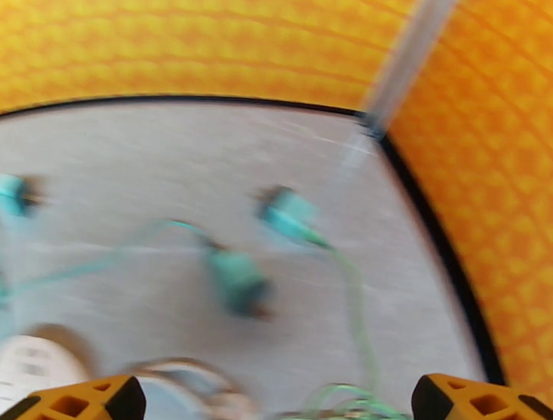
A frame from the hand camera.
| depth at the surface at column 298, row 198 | 0.339 meters |
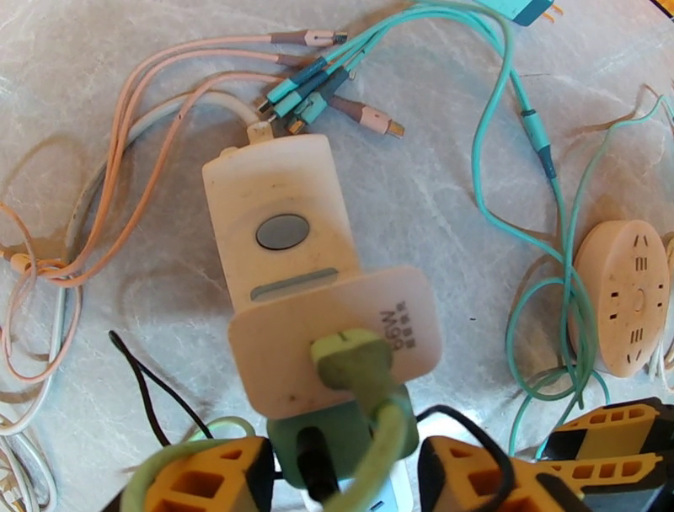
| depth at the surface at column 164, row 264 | 0.149 meters |
